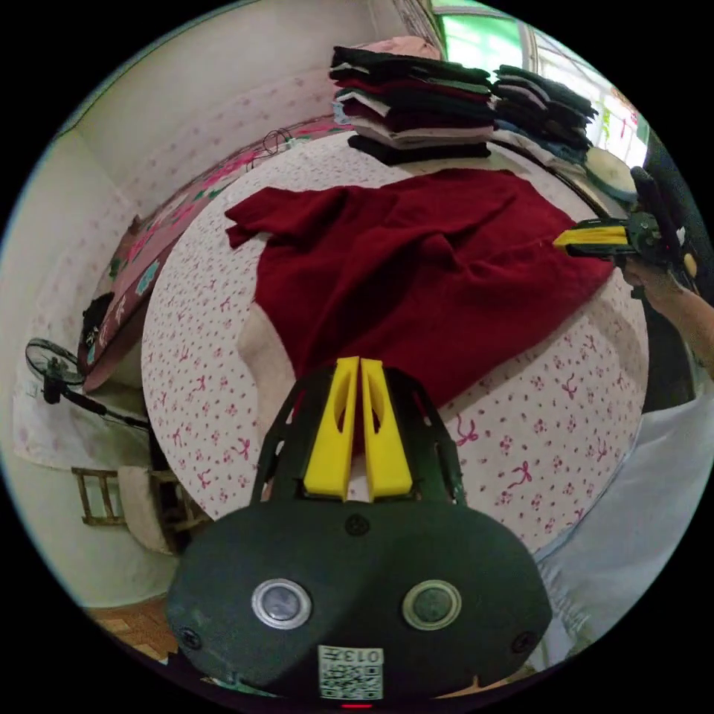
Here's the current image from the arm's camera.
The estimated depth of the spot at pixel (351, 308) from the camera is 24.3cm.
Comparing how far the spot at pixel (347, 312) and the spot at pixel (326, 250) are from the camera, the nearer is the spot at pixel (347, 312).
The z-distance from the camera to the spot at pixel (465, 311) is 22.5cm.
